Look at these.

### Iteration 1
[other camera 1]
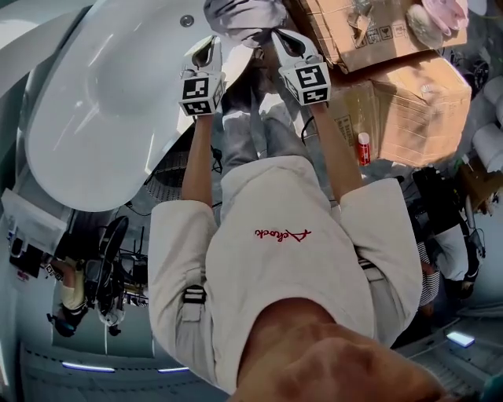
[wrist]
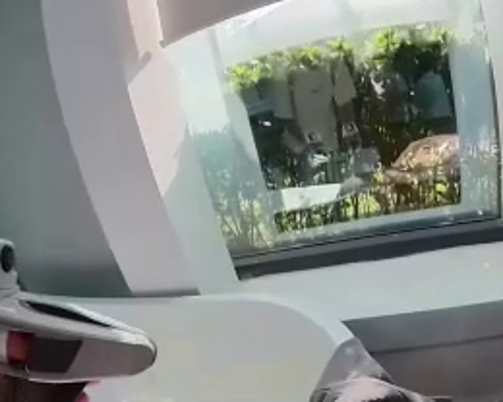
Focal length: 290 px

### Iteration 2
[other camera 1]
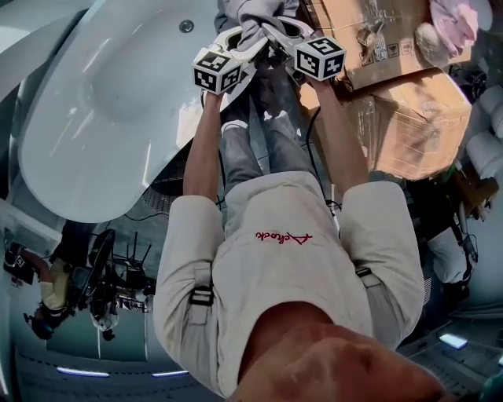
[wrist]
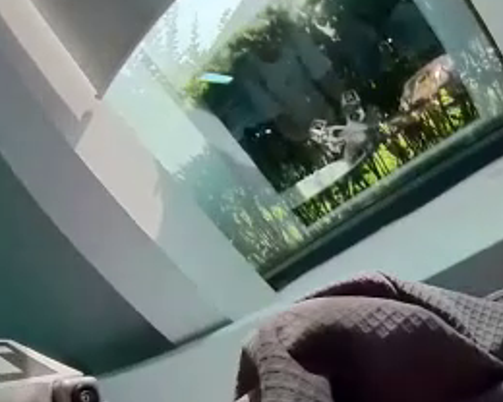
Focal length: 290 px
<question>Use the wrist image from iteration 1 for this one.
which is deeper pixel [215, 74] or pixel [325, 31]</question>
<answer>pixel [215, 74]</answer>
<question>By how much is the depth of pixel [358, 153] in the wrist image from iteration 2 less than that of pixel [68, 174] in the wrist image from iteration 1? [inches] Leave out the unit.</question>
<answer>6.0</answer>
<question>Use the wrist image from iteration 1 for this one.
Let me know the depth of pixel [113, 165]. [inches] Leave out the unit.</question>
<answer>25.4</answer>
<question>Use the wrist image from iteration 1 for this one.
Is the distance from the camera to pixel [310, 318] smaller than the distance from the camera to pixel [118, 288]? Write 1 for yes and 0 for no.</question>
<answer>1</answer>
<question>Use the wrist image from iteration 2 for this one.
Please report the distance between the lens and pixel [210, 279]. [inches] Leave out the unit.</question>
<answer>24.5</answer>
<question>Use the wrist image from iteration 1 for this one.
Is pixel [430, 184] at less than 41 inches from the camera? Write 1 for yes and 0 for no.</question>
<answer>1</answer>
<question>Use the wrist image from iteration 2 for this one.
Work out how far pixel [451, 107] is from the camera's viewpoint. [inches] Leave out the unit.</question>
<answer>24.8</answer>
